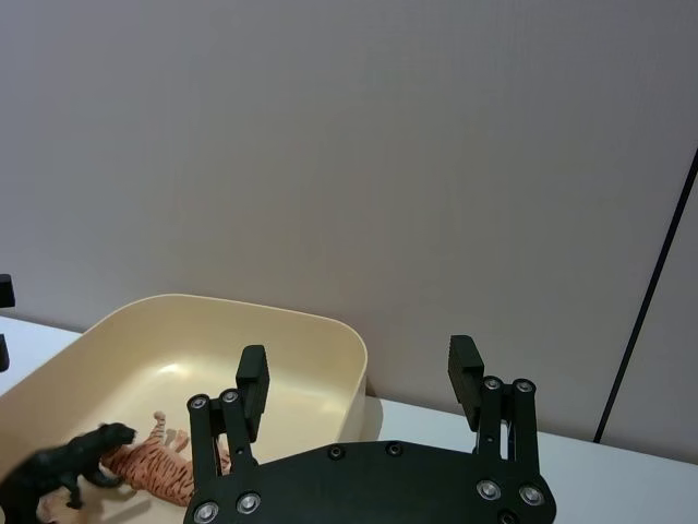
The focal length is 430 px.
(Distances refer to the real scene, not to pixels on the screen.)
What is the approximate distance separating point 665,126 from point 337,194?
0.678ft

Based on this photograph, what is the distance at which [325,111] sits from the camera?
11.62 inches

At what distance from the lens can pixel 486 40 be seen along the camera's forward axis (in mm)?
246

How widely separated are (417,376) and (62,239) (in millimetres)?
387

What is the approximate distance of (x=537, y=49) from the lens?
0.24m

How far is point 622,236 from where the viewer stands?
0.894ft

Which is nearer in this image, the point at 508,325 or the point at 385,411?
the point at 508,325

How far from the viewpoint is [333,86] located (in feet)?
0.94

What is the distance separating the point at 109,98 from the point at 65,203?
134 millimetres

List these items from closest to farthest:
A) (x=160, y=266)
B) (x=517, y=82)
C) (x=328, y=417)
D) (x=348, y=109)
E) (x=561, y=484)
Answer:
(x=517, y=82) → (x=348, y=109) → (x=561, y=484) → (x=328, y=417) → (x=160, y=266)

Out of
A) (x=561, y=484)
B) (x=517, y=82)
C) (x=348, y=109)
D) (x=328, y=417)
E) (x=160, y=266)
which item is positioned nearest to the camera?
(x=517, y=82)

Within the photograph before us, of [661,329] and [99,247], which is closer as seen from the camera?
[661,329]

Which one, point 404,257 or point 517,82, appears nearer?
point 517,82

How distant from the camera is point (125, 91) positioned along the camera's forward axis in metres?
0.34

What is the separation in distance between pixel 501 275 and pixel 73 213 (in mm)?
402

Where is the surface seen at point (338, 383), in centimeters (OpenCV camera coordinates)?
(-1.1, 10.9, 38.4)

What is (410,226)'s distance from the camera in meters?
0.32

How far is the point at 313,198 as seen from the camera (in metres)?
0.33

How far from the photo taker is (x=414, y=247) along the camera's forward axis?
1.059ft

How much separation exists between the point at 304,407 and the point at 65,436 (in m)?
0.20

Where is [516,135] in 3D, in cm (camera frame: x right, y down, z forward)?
(10.2, -7.8, 26.5)

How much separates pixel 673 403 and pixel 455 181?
235 millimetres

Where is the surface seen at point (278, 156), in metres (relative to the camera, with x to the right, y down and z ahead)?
(-0.055, -0.079, 0.322)
